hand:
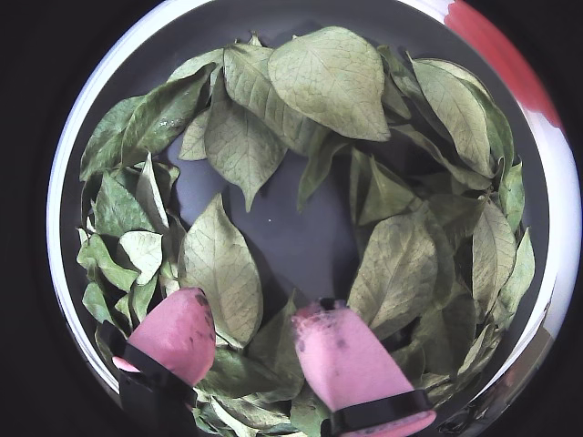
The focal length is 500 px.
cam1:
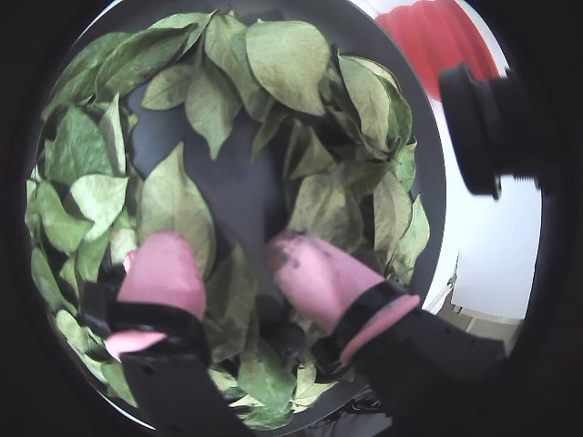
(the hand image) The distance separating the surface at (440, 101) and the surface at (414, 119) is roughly 0.01 m.
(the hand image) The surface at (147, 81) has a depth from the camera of 0.14 m.
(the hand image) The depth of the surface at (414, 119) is 0.13 m.
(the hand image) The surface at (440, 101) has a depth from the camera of 0.13 m.
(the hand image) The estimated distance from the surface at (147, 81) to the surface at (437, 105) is 0.08 m.
